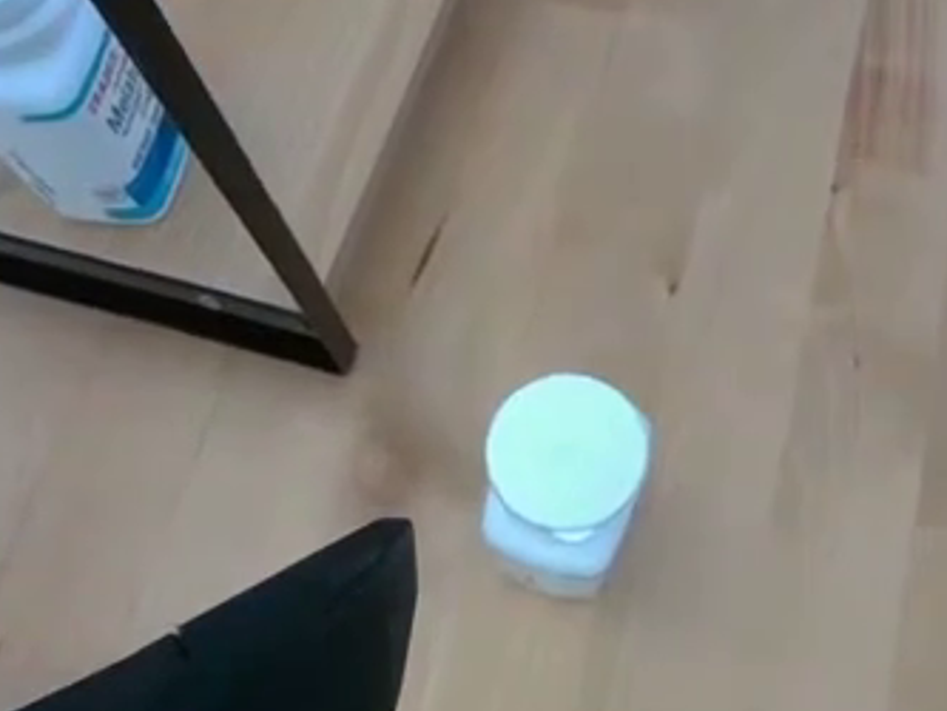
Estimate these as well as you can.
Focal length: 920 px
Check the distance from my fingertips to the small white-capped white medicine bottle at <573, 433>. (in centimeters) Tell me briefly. approx 11.8 centimetres
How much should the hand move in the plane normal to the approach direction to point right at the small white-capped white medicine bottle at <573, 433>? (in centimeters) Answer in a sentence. Go 1.8 centimetres to the left and 2.7 centimetres down.
